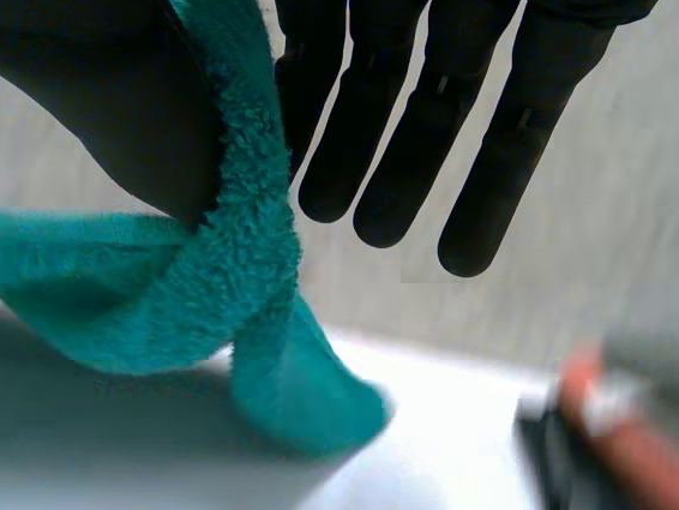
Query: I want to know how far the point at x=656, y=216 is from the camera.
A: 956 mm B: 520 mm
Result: B
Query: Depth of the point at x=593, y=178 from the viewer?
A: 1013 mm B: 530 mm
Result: B
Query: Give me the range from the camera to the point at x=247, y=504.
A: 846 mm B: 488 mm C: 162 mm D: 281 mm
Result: D
